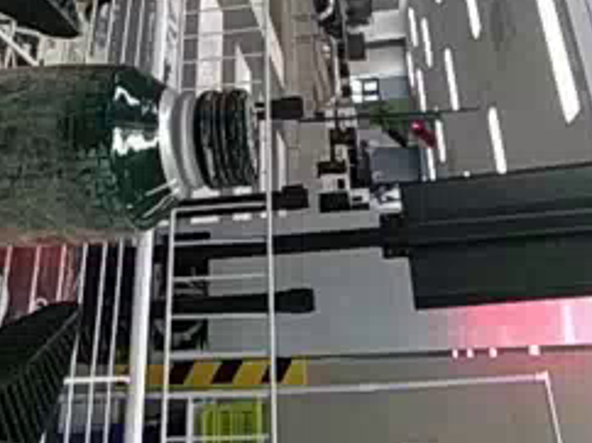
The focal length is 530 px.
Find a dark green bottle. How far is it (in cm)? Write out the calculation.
Pixel: (45, 155)
Edges: (65, 66), (75, 240)
Size in pixels = sqrt((75 - 65)^2 + (240 - 66)^2) = 174 px
Real size: about 6.4 cm
Depth = focal length * real size / size in pixels = 530 * 6.4 / 174 = 19.5 cm
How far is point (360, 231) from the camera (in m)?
1.308
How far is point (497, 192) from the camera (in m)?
1.323
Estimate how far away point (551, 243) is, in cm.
127.0
